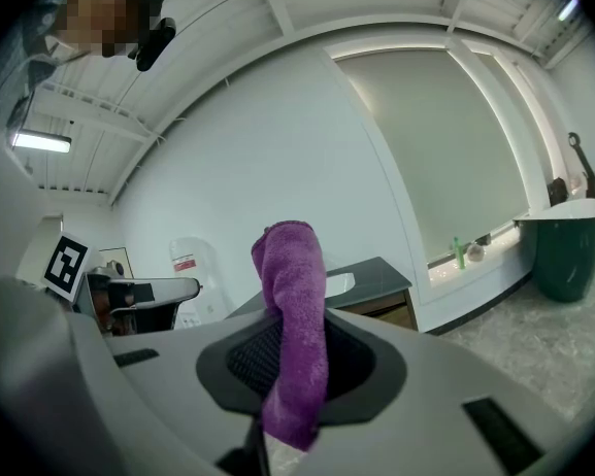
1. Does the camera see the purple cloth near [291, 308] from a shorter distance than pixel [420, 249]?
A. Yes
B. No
A. Yes
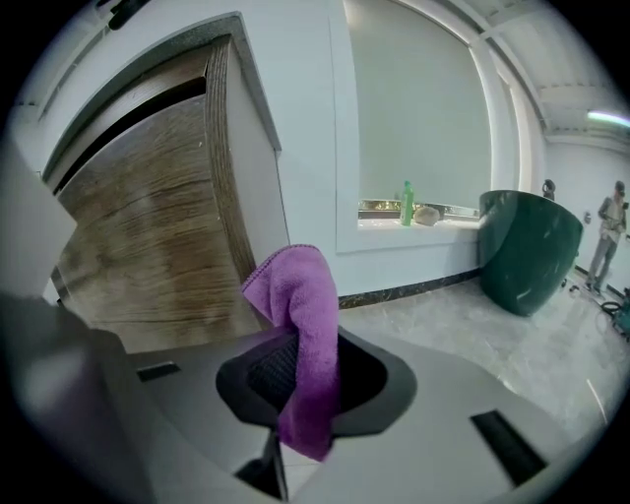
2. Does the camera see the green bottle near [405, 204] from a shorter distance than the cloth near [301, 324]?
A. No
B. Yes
A. No
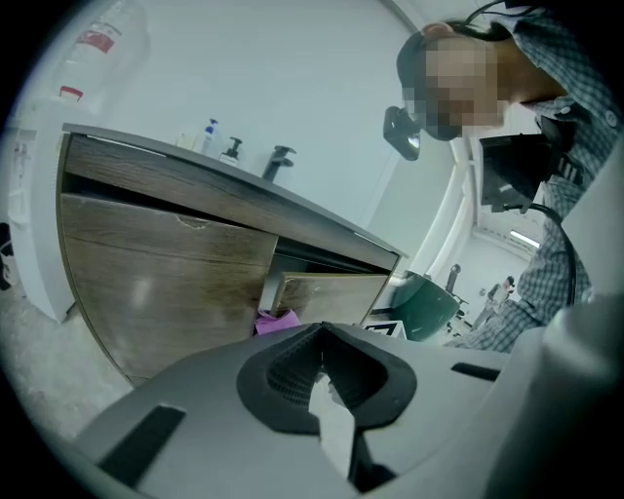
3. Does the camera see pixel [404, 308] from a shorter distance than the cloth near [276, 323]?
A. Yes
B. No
B. No
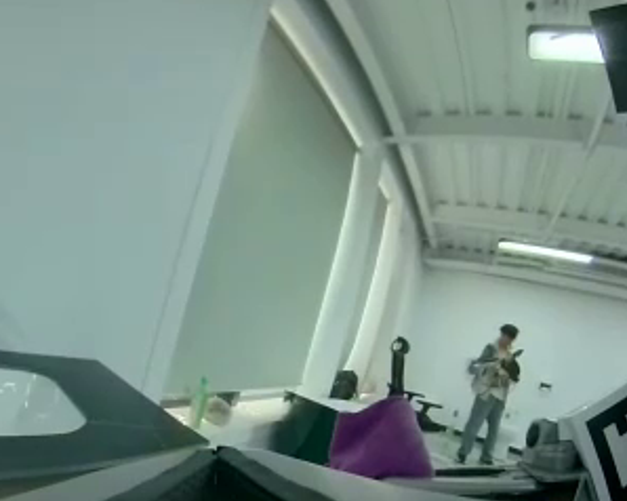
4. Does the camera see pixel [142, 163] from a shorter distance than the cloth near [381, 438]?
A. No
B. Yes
A. No
